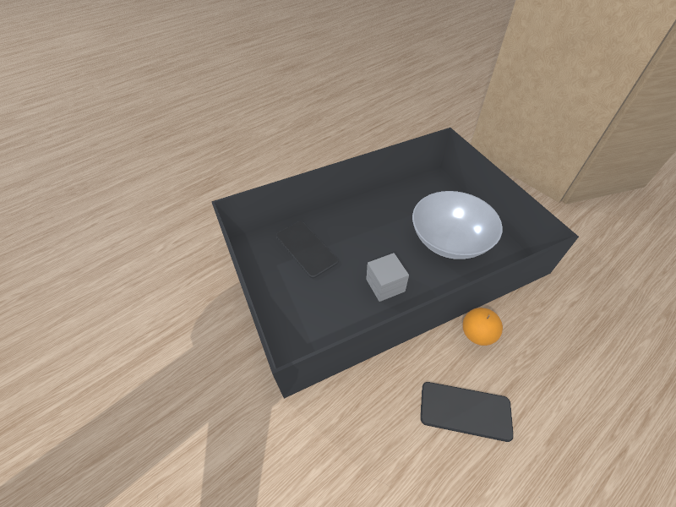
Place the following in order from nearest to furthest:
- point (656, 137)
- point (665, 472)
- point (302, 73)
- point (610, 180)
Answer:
point (665, 472) → point (656, 137) → point (610, 180) → point (302, 73)

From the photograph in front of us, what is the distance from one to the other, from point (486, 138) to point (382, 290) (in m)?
0.56

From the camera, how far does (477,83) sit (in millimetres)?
1264

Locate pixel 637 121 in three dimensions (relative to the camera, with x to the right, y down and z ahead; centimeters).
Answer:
(60.0, -26.5, 71.9)

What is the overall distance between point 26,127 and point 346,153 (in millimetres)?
1040

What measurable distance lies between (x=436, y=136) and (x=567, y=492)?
741mm

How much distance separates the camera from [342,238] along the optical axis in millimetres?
831

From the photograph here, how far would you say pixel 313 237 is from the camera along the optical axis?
32.41 inches

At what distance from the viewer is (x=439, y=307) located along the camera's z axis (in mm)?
620

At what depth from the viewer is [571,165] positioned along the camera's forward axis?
82.0 centimetres

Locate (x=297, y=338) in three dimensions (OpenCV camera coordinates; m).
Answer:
(-0.078, 0.161, 0.680)

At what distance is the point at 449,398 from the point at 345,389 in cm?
17.7

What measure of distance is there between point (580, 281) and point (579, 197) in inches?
9.78

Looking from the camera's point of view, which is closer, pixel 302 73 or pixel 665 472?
pixel 665 472

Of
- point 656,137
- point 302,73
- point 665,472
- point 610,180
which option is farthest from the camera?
point 302,73

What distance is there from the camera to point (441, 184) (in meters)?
0.94

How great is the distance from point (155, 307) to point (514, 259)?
765 mm

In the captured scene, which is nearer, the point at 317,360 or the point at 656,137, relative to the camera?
the point at 317,360

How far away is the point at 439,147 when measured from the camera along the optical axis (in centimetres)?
92.3

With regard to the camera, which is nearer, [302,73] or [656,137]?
[656,137]

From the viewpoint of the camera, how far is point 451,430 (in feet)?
1.89

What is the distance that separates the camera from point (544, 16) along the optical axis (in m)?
0.71

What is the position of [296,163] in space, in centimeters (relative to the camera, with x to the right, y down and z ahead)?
(-11.8, -25.3, 100.9)
